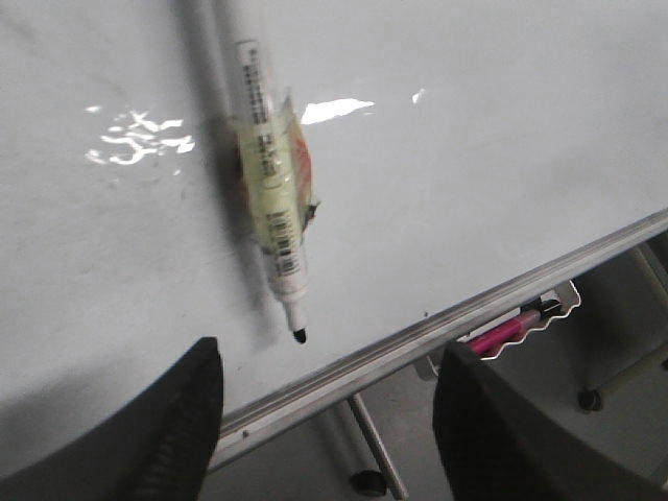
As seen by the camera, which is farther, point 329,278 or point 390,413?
point 390,413

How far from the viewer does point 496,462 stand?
0.082 m

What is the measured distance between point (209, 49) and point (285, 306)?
93 mm

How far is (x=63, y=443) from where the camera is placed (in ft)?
0.563

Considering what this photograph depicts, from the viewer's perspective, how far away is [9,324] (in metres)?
0.154

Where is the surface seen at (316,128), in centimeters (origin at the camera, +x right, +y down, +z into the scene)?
(-0.7, -3.9, 19.9)

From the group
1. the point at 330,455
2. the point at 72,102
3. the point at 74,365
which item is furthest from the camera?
the point at 330,455

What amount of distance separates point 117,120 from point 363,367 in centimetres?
15.5

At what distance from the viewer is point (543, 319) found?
53.7cm

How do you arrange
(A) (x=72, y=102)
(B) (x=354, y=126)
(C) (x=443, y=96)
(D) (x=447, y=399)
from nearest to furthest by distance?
(D) (x=447, y=399) < (A) (x=72, y=102) < (B) (x=354, y=126) < (C) (x=443, y=96)

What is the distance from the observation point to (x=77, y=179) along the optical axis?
0.154 m

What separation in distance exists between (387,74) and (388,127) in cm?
2.2

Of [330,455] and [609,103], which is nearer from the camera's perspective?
[609,103]

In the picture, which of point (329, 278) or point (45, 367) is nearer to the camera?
point (45, 367)

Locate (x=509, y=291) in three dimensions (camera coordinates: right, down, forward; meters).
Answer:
(0.104, 0.037, 0.307)

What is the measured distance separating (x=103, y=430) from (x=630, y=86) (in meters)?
0.354

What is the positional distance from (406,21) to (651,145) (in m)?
0.249

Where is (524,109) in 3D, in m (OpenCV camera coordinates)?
(0.099, -0.063, 0.271)

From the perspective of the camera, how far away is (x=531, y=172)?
0.952 feet

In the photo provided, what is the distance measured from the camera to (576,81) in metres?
0.291

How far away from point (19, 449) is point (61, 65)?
119mm

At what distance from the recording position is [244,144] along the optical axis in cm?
16.5

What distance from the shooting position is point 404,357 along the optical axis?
258 millimetres
